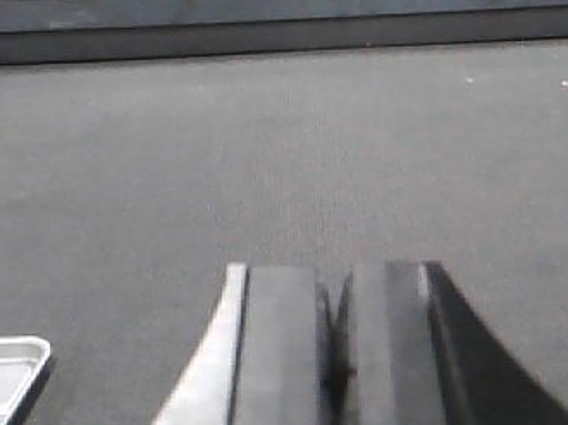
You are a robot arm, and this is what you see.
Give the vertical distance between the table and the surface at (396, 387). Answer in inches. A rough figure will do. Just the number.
8
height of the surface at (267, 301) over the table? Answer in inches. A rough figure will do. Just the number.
8
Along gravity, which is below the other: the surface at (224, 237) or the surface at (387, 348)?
surface at (224, 237)
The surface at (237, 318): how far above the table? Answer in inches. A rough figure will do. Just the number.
8
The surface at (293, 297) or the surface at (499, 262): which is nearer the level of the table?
surface at (499, 262)
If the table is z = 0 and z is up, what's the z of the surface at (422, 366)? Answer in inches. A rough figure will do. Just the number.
8
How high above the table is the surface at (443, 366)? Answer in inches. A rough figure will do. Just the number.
8
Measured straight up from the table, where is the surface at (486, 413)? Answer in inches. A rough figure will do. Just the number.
8
